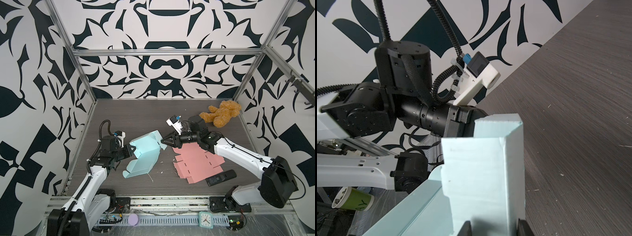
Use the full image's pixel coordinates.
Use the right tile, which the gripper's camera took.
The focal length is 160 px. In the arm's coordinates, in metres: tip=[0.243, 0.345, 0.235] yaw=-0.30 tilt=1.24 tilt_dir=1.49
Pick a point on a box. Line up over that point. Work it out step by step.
Box: pixel (480, 171)
Spot straight below the gripper: (493, 227)
Error right in the picture: about 0.012 m (measured parallel to the ground, though from here the point appears left of the landing spot)
Error up in the picture: about 0.017 m
Picture right, in the arm's axes = (cos(yaw), sin(yaw)) = (cos(-0.30), sin(-0.30)) = (0.955, -0.296)
Picture up, in the arm's axes = (-sin(yaw), cos(yaw)) = (0.296, 0.955)
Move = error right * picture right + error up * picture up = 0.012 * (0.955, -0.296) + 0.017 * (0.296, 0.955) = (0.016, 0.013) m
Target = tip + move = (0.243, 0.345) + (0.016, 0.013) = (0.259, 0.358) m
Length of the move = sqrt(0.016^2 + 0.013^2) = 0.021 m
Lined up to begin with (within 0.02 m)? 0.021 >= 0.02, so no
